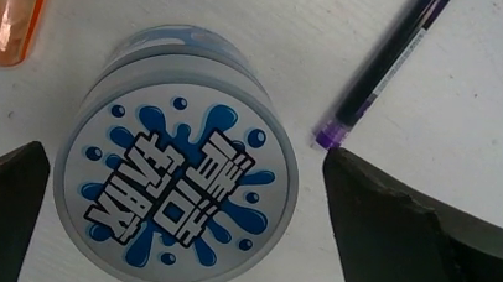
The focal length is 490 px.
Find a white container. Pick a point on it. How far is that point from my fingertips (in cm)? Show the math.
Where the fingertips would meet: pixel (184, 158), depth: about 14.9 cm
White container: pixel (175, 177), depth: about 12.5 cm
Forward = object depth - fingertip depth = 12.5 - 14.9 = -2.4 cm
Right of the fingertips: about -0.1 cm
Down from the fingertips: about 0.2 cm
Distance = sqrt(forward^2 + right^2 + down^2) = sqrt((-2.4)^2 + (-0.1)^2 + 0.2^2) = 2.4 cm
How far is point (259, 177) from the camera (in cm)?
12.6
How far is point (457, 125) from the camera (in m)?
0.201
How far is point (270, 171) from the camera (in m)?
0.126
